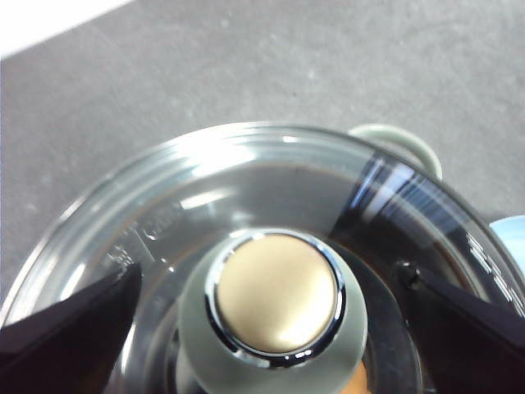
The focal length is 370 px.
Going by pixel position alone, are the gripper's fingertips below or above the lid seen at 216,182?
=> below
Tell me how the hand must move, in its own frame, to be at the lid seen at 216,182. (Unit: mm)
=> left by 32 / up by 1 / forward by 101
